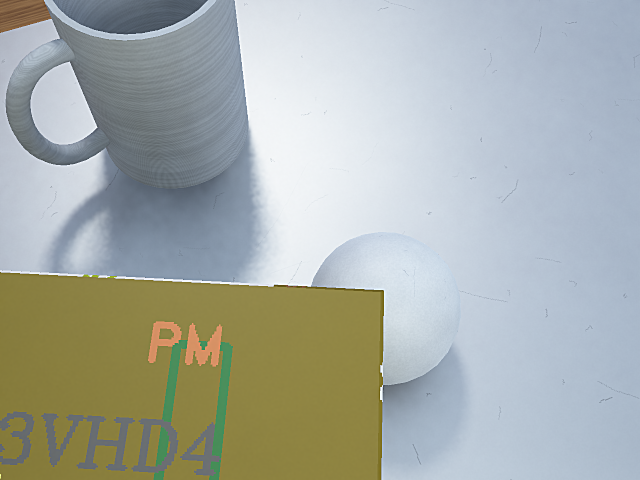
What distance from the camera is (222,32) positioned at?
1.076 feet

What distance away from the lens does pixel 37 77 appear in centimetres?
31.8

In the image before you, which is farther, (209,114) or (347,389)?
(209,114)

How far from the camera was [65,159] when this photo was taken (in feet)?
1.21

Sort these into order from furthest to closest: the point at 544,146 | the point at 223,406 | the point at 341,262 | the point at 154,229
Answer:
the point at 544,146 > the point at 154,229 > the point at 341,262 > the point at 223,406

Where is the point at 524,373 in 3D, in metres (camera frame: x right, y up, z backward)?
(0.096, -0.062, -0.361)

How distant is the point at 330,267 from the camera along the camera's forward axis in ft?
1.06

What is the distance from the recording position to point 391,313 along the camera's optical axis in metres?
0.30

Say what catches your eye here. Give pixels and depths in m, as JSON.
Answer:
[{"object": "ball", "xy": [407, 298], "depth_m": 0.306}]

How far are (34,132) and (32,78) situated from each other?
32mm

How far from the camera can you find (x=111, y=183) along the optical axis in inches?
15.86

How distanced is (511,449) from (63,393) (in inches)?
9.73

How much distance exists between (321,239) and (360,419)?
246mm

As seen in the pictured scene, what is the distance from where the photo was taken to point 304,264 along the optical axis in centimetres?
38.4

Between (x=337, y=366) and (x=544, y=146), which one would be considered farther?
(x=544, y=146)

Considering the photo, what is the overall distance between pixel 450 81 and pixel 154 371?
326 mm

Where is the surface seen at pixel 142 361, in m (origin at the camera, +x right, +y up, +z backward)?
(-0.035, -0.024, -0.151)

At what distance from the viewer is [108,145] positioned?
1.276ft
